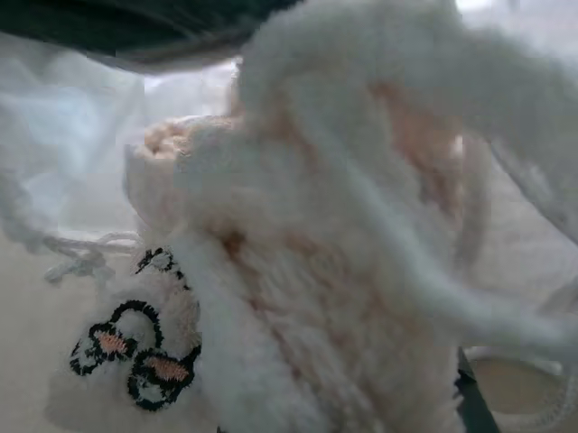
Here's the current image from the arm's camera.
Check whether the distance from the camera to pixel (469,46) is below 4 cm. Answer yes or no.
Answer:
No
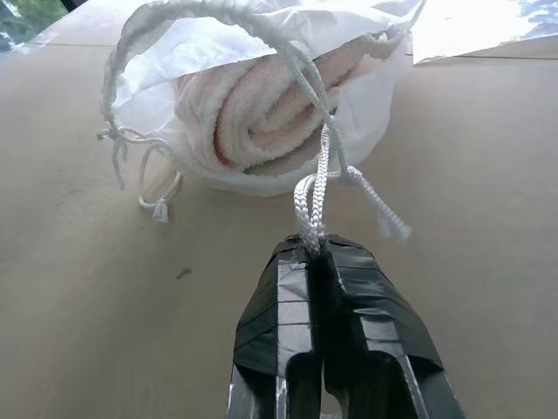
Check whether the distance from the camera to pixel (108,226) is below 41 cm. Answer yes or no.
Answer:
Yes
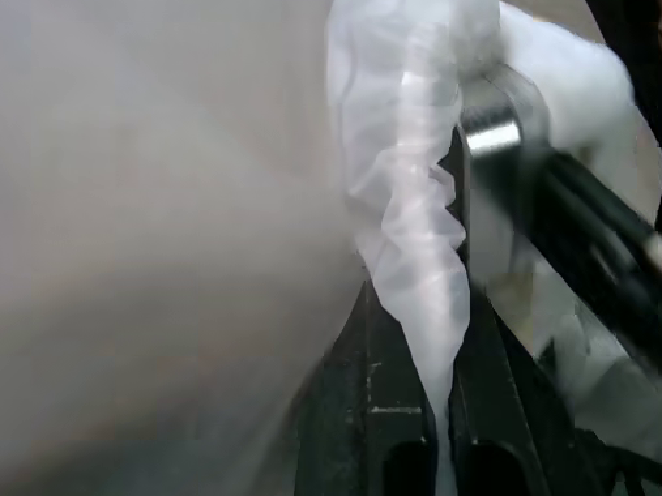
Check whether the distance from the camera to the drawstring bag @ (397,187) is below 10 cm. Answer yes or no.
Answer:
Yes
